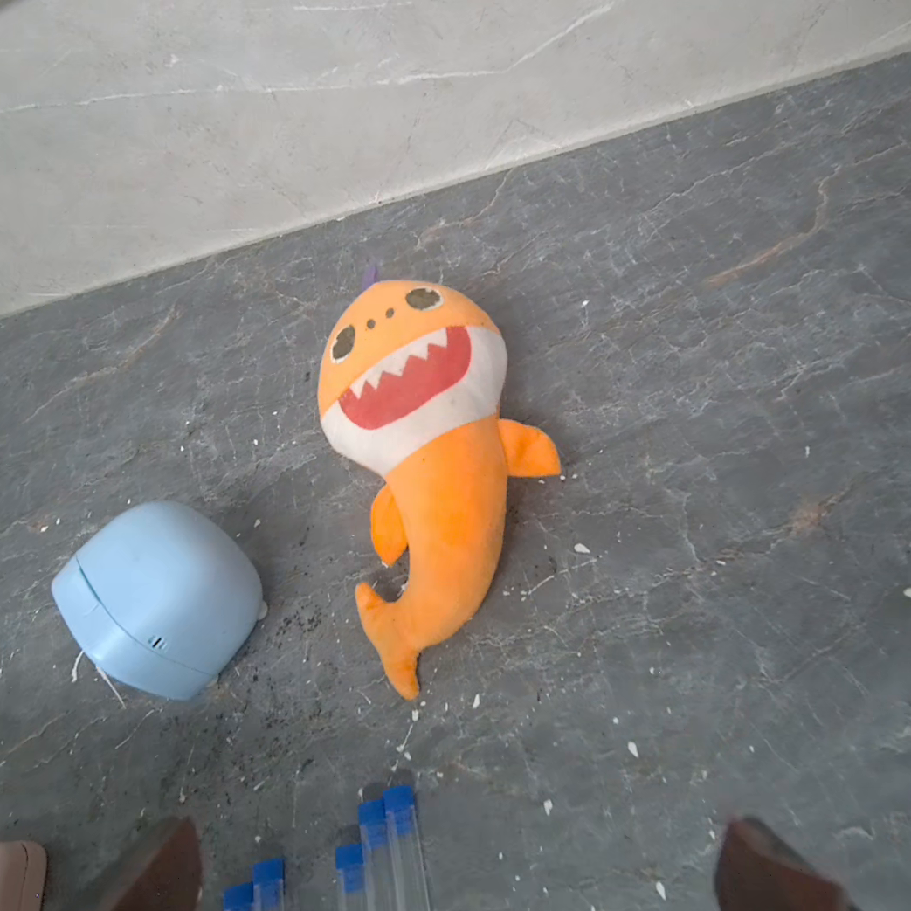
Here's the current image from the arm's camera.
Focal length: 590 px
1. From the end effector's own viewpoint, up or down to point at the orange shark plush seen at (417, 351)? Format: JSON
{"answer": "up"}
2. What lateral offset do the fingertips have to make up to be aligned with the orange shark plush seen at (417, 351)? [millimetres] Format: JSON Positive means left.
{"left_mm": 29}
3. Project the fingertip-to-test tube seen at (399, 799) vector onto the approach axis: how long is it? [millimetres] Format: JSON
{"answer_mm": 150}
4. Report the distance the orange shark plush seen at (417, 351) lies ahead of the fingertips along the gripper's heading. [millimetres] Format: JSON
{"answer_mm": 266}
